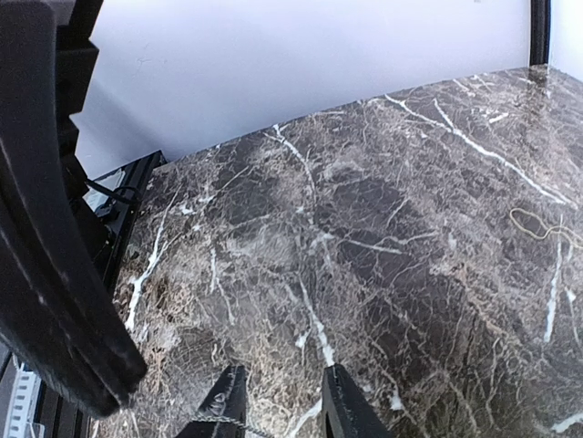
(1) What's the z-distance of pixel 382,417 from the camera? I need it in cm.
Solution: 14.1 cm
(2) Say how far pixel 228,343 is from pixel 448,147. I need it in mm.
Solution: 273 mm
